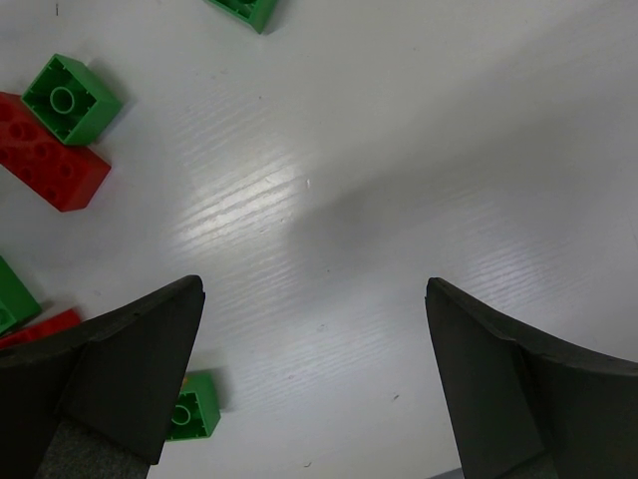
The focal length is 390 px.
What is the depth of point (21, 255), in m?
0.241
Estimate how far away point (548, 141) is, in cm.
19.8
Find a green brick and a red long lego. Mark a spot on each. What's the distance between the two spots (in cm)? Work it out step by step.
Green brick: at (72, 102), depth ≈ 20.5 cm
Red long lego: at (63, 174), depth ≈ 20.7 cm
Difference across the image ≈ 3.8 cm
Depth difference = 20.7 − 20.5 = 0.2 cm
Straight-line distance = √(difference across the image² + depth difference²) = √(3.8² + 0.2²) = 3.8 cm
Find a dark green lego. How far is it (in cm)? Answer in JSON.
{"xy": [18, 306], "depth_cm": 23.5}
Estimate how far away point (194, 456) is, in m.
0.258
